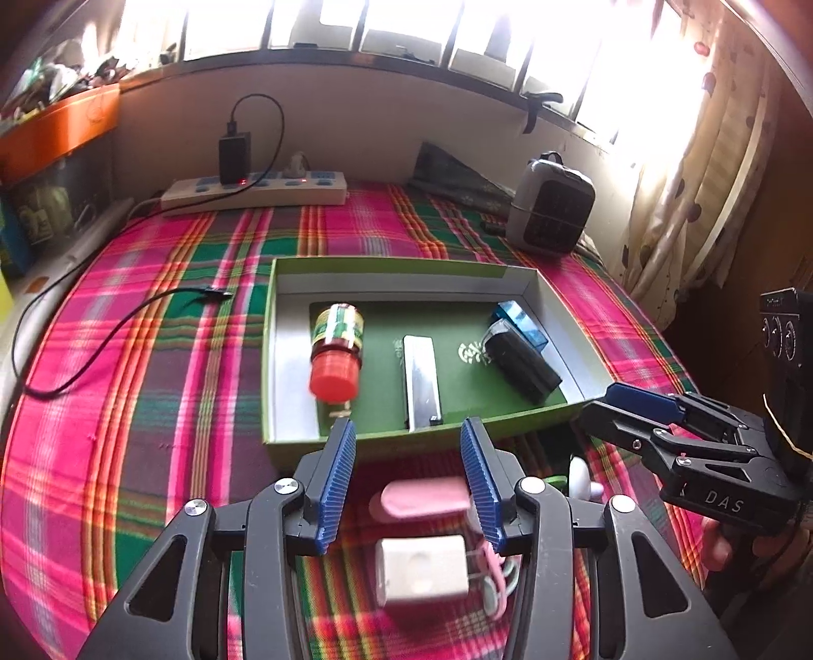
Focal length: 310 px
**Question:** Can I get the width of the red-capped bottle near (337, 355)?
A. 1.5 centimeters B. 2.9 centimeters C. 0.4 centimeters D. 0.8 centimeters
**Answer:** B.

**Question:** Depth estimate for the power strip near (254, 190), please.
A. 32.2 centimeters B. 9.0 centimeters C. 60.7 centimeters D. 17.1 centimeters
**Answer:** A.

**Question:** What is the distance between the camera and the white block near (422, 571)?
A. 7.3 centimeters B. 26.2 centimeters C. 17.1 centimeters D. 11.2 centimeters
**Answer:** D.

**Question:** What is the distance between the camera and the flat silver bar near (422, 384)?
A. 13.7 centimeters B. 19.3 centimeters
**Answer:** B.

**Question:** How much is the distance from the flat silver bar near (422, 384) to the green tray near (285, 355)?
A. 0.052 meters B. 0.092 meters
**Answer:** B.

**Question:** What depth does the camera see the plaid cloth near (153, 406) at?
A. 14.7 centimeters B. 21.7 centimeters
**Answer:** A.

